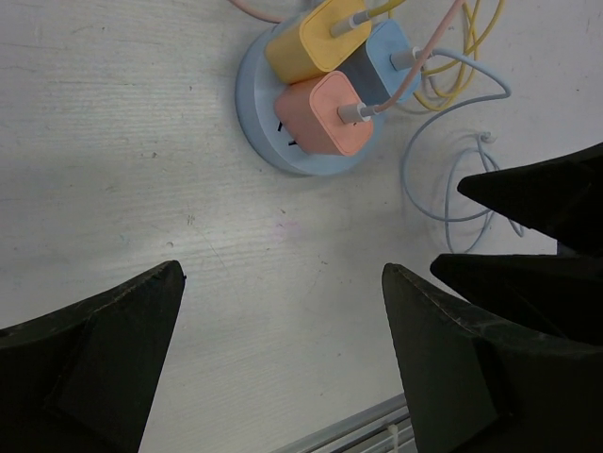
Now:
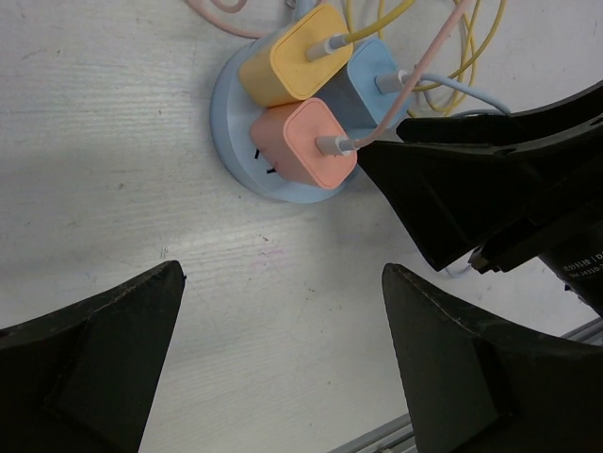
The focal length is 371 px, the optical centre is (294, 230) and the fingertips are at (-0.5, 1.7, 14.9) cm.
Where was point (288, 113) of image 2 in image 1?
[312, 84]
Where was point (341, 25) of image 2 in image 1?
[361, 4]
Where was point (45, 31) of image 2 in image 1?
[92, 9]
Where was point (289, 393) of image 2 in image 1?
[303, 362]
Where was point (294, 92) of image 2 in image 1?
[319, 65]
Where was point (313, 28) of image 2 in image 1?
[337, 7]
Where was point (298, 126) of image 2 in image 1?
[322, 96]
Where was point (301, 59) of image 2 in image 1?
[325, 35]
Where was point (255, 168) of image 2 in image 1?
[278, 140]
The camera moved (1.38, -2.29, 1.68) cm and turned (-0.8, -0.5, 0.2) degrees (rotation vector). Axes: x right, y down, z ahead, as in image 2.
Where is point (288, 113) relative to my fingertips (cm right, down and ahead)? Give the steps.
In image 1: (312, 84)
Lens distortion: small
Without the rotation = (312, 84) rotated by (0.8, 0.5, -0.2) degrees = (315, 78)
Parallax in y = 78 - 113 = -35 px
Pixels from centre = 78 - 230 = -152 px
Depth = (focal length * move down - pixels from centre * move ahead) / parallax = (371 * (-2.29) - (-152) * 1.68) / (-35) = (-849.59 - (-255.36)) / (-35) = -594.23 / (-35) = 17.0 cm
Right of the camera = (x - centre x) * depth / focal length = (288 - 294) * 17.0 / 371 = -0.3 cm
Down from the camera = (y - centre y) * depth / focal length = (113 - 230) * 17.0 / 371 = -5.4 cm
From the fingertips = (right, down, depth) - fingertips = (-0.3, -5.4, 17.0) - (-0.5, 1.7, 14.9) = (0.2, -7.1, 2.1) cm
Between the fingers? no
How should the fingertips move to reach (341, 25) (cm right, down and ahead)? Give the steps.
In image 1: (361, 4)
Lens distortion: small
Without the rotation = (361, 4) rotated by (0.8, 0.5, -0.2) degrees = (364, -4)
Parallax in y = -4 - 25 = -29 px
Pixels from centre = -4 - 230 = -234 px
Depth = (focal length * move down - pixels from centre * move ahead) / parallax = (371 * (-2.29) - (-234) * 1.68) / (-29) = (-849.59 - (-393.12)) / (-29) = -456.47 / (-29) = 15.7 cm
Right of the camera = (x - centre x) * depth / focal length = (341 - 294) * 15.7 / 371 = 2.0 cm
Down from the camera = (y - centre y) * depth / focal length = (25 - 230) * 15.7 / 371 = -8.7 cm
From the fingertips = (right, down, depth) - fingertips = (2.0, -8.7, 15.7) - (-0.5, 1.7, 14.9) = (2.5, -10.4, 0.8) cm
Between the fingers? no
